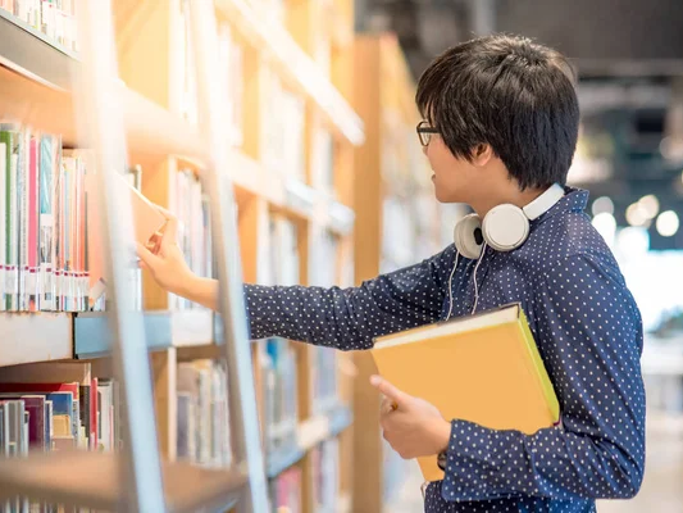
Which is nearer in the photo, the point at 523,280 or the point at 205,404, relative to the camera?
the point at 523,280

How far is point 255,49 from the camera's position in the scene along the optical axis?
8.80ft

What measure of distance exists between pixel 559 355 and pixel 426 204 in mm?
6051

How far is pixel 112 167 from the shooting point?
876 millimetres

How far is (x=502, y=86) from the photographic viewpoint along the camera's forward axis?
4.79ft

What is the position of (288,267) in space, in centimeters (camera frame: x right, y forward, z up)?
(-17, 307, -4)

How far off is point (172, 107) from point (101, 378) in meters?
0.59

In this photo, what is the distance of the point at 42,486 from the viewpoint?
910mm

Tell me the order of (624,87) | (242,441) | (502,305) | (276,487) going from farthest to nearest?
(624,87)
(276,487)
(502,305)
(242,441)

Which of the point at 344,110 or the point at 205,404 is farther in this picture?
the point at 344,110

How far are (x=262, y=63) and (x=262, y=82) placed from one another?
0.06 m

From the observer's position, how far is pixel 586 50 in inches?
281

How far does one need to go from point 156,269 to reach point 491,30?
21.7 feet

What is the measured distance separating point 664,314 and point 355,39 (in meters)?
14.1

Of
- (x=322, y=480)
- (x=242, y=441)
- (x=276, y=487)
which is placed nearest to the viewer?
(x=242, y=441)

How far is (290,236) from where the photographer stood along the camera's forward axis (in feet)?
10.3

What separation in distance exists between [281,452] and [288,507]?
33 cm

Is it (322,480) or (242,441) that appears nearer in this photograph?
(242,441)

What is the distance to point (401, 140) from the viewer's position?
5759mm

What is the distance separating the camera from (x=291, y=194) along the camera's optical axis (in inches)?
117

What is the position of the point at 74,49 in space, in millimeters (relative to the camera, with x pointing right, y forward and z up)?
(-436, 1541, 338)

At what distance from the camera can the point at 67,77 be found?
1346mm

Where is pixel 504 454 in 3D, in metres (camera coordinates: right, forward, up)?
(0.23, 1.31, -0.28)
